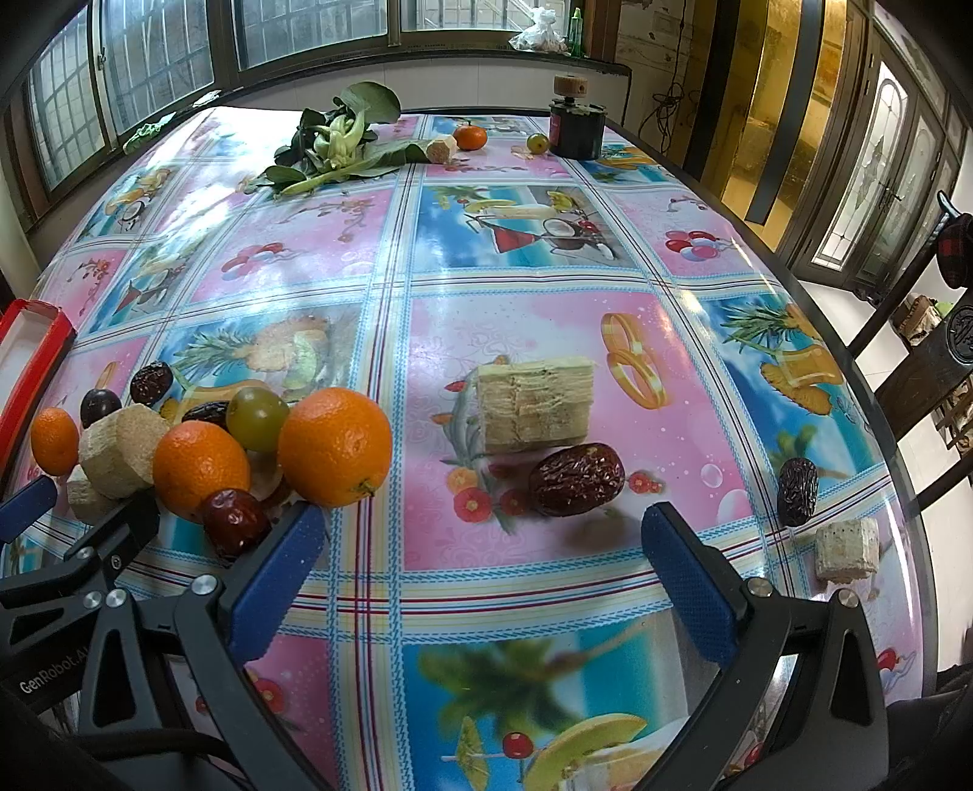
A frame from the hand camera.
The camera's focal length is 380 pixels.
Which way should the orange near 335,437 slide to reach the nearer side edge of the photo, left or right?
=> Left
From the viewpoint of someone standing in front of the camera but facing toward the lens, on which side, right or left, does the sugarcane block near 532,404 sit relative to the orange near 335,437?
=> Left
